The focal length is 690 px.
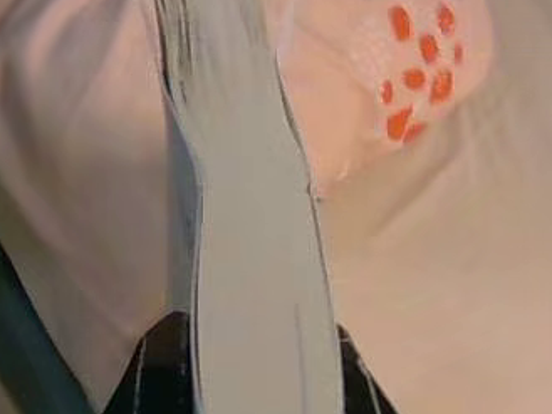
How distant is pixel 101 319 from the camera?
463 millimetres

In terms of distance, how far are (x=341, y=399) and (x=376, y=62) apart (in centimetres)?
56.5

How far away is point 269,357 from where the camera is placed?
0.236 feet

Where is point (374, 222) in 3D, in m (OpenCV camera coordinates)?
(0.093, 0.016, 0.688)

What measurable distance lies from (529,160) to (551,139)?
0.09 m

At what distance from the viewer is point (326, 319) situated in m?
0.08

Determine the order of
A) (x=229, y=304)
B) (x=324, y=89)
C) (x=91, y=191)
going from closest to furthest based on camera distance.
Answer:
1. (x=229, y=304)
2. (x=91, y=191)
3. (x=324, y=89)

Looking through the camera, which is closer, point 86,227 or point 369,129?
point 86,227

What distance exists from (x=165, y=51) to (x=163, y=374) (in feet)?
0.19

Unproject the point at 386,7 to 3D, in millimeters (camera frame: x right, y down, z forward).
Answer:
(92, -170, 627)

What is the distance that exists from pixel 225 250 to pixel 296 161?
0.075 ft

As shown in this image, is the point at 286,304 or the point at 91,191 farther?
the point at 91,191

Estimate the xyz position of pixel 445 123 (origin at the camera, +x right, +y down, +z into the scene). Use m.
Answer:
(0.194, -0.096, 0.851)

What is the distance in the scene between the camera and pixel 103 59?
0.44 meters

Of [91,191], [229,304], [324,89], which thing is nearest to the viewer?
[229,304]

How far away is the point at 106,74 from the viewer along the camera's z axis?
441mm

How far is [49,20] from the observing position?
0.44 m

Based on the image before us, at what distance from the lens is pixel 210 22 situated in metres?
0.12

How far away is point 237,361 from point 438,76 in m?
0.66

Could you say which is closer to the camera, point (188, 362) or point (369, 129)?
point (188, 362)

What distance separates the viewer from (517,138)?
0.94 meters

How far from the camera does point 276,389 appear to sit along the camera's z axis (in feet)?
0.23
